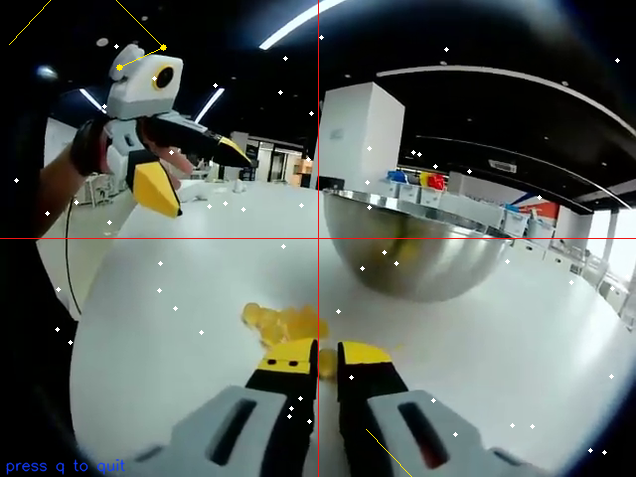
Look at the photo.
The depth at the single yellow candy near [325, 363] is 0.110 metres.
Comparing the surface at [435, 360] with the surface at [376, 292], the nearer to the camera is the surface at [435, 360].
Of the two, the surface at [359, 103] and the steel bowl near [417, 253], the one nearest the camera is the steel bowl near [417, 253].
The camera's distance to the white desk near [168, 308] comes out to 0.118 metres.
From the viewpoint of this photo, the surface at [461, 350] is 0.124 metres away.
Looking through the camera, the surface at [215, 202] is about 0.542 metres away.
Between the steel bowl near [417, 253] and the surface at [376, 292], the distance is 0.095 metres.
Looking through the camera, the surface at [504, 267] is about 0.371 metres away.
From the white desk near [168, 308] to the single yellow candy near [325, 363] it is 0.121 metres.
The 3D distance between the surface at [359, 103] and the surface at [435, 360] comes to 3.265 metres.
